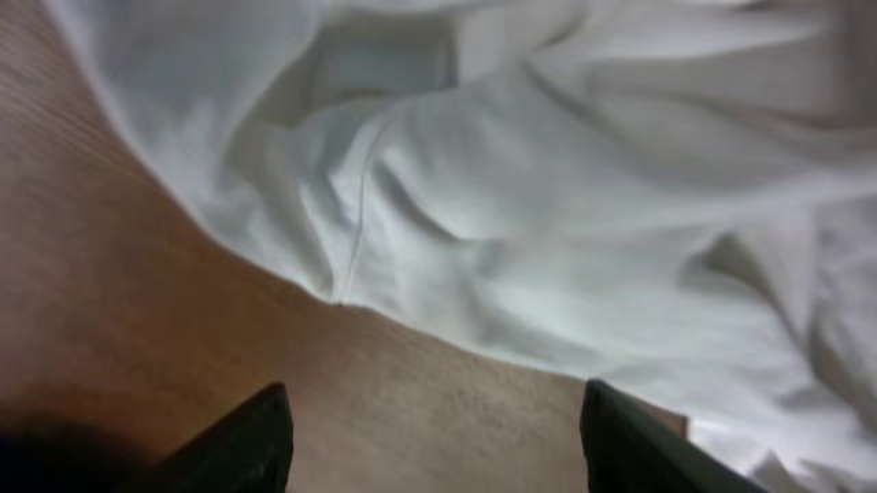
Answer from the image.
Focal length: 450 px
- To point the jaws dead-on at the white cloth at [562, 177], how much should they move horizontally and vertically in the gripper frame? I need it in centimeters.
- right: 3.9 centimeters and up: 3.1 centimeters
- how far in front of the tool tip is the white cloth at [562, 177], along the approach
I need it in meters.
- 0.064 meters
